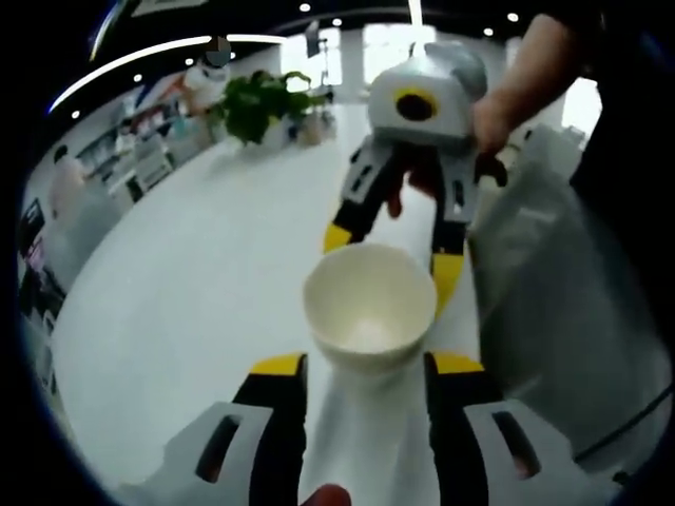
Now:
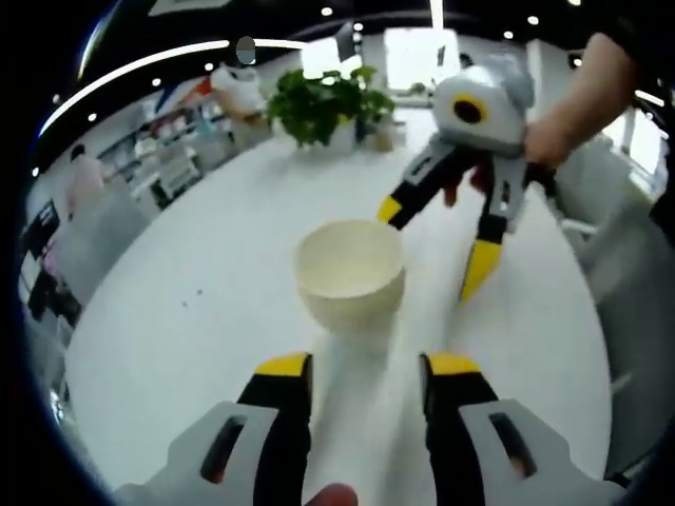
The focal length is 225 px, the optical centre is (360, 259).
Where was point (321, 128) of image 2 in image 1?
[252, 129]
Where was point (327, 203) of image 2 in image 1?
[240, 195]
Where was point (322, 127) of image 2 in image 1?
[253, 128]
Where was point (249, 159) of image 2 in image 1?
[206, 158]
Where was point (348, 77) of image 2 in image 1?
[278, 81]
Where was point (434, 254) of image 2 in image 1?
[296, 231]
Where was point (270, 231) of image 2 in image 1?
[196, 220]
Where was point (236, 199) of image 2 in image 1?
[184, 195]
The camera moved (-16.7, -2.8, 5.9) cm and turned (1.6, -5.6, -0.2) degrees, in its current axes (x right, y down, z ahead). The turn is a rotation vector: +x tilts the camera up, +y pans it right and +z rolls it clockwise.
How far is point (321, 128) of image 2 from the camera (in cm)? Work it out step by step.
Same point in image 1: (252, 129)
Lens distortion: too large to triangulate
Depth by eye ≈ 53.1 cm
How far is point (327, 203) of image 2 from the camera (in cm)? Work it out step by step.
Same point in image 1: (240, 195)
Lens distortion: too large to triangulate
Depth by eye ≈ 42.2 cm
